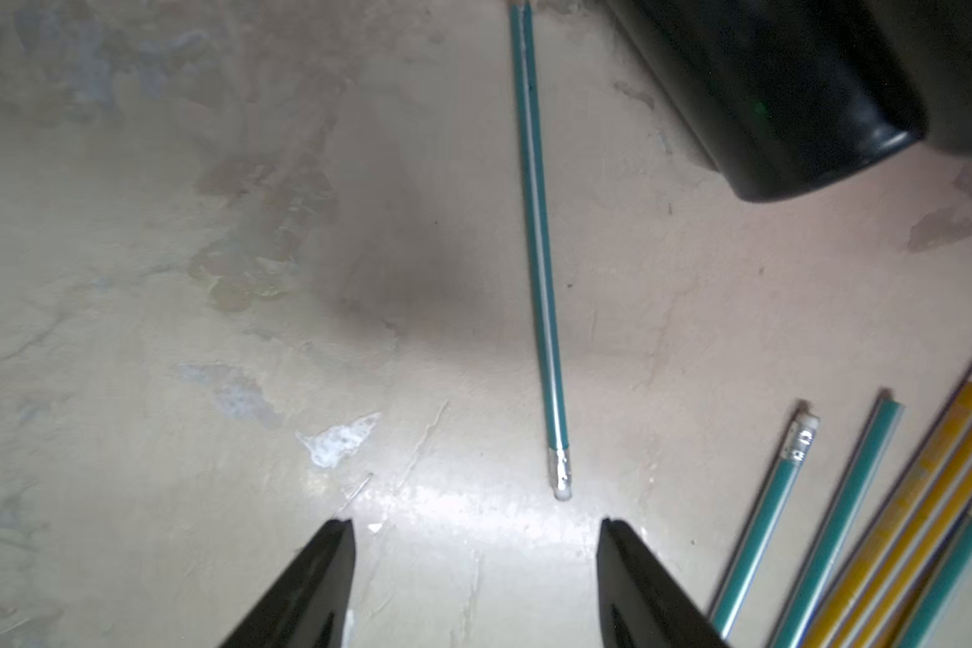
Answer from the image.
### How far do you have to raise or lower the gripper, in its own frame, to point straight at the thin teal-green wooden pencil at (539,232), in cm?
4.1 cm up

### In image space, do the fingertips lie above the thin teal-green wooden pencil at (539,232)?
no

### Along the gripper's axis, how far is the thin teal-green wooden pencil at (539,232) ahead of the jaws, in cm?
~8.5 cm

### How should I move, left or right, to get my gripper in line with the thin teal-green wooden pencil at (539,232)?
right

